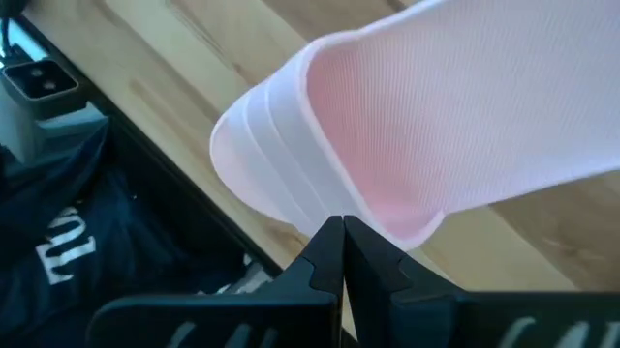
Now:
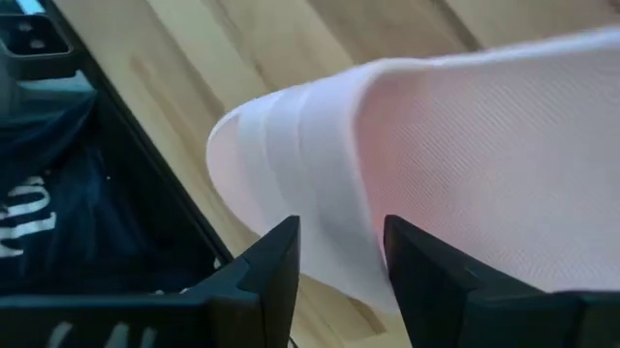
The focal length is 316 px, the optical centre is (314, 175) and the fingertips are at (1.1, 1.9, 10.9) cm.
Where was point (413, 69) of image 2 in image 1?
[348, 39]
